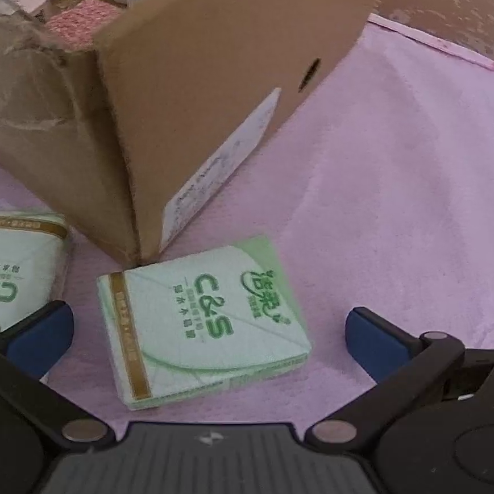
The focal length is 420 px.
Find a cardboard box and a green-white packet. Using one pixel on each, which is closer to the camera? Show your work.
Cardboard box: at (125, 134), depth ~ 9.1 cm
Green-white packet: at (207, 322), depth ~ 13.0 cm
Depths: 9.1 < 13.0
Closer to the camera: cardboard box
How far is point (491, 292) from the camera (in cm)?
15.6
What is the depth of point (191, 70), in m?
0.100
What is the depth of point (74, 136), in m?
0.097
